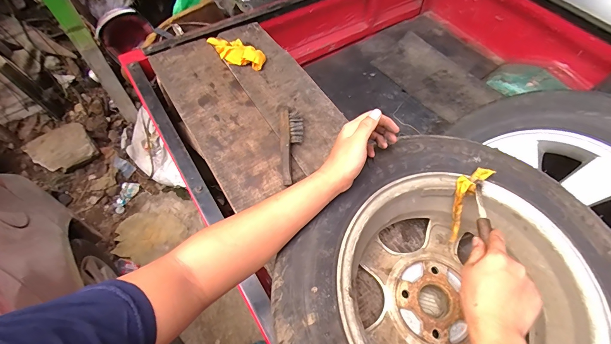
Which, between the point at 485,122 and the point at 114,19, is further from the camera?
the point at 114,19

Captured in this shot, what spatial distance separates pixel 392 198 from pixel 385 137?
3.93 inches

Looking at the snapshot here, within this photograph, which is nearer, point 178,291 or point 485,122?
point 178,291

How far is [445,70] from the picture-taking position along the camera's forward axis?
125.0 centimetres

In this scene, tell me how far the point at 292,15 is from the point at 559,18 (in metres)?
1.02

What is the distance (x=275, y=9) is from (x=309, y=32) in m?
0.22

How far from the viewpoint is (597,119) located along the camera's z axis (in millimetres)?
580

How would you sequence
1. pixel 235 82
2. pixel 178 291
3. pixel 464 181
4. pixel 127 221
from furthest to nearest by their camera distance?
pixel 127 221, pixel 235 82, pixel 464 181, pixel 178 291

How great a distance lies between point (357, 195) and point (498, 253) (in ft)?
0.63

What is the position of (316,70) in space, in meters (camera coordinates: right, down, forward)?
(0.046, -0.425, 1.252)

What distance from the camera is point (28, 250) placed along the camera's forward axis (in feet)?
3.29

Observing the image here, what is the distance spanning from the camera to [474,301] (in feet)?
1.16

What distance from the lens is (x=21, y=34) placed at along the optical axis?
1.22 meters

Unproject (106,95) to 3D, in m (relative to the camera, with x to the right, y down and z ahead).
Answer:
(-0.996, -0.381, 1.502)

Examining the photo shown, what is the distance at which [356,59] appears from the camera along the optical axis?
1.29 m

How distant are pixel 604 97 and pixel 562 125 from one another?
0.08m

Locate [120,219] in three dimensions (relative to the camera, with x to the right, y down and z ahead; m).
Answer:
(-0.901, 0.232, 1.457)

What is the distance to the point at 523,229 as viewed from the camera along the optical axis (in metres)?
0.47

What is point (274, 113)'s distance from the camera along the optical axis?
2.392 ft

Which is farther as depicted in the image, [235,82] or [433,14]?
[433,14]

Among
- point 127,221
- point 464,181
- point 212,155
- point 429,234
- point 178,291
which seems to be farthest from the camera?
point 127,221

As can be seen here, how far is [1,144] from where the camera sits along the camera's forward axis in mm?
1438

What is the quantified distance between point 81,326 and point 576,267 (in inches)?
23.39
